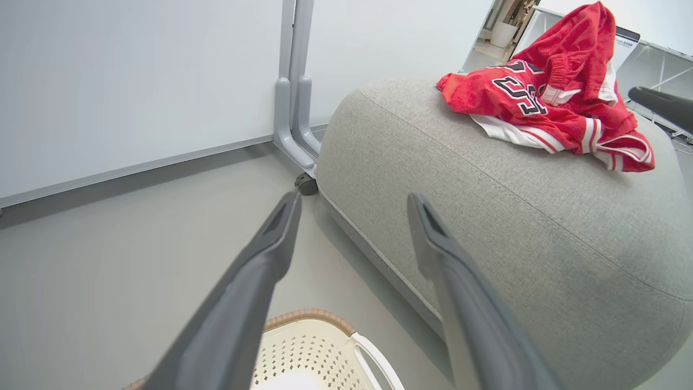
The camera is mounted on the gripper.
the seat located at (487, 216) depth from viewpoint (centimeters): 31
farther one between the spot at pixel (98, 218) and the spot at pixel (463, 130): spot at pixel (98, 218)
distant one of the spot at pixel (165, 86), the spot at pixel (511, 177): spot at pixel (165, 86)
